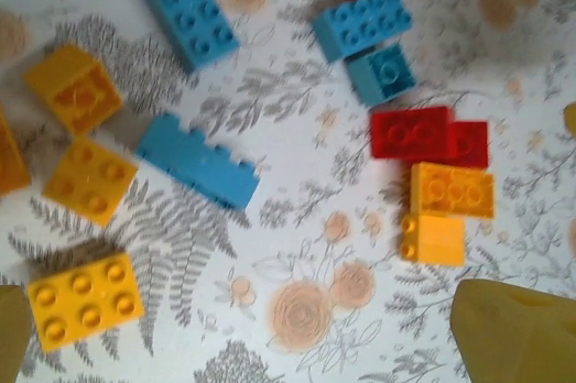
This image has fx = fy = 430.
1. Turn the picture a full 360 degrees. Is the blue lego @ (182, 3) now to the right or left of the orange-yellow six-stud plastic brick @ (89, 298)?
right
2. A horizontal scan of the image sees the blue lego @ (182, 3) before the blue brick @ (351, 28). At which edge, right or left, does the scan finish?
right
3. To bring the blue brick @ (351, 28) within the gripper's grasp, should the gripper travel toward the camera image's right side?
yes
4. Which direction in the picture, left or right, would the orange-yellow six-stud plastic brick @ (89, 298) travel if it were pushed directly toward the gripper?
right
